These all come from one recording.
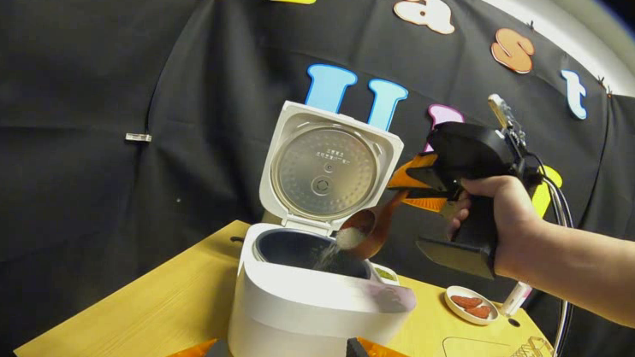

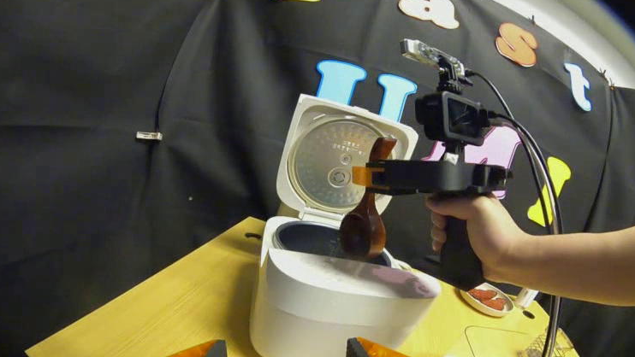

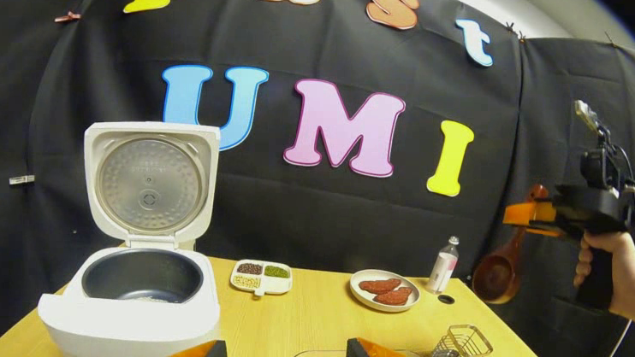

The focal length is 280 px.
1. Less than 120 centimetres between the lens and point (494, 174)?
Yes.
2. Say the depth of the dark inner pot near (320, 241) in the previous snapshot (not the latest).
50.0 centimetres.
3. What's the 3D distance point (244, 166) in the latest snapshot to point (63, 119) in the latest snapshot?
66.8 centimetres.
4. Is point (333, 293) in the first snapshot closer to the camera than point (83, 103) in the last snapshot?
Yes.
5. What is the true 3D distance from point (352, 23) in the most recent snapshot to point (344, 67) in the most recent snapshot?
20.5 centimetres.
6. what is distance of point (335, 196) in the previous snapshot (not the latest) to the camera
53.2 centimetres.
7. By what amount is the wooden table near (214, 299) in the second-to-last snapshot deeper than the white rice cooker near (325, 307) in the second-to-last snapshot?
12.6 centimetres.
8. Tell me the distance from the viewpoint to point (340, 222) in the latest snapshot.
78.2 centimetres.
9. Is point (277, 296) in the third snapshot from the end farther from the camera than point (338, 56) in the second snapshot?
No.
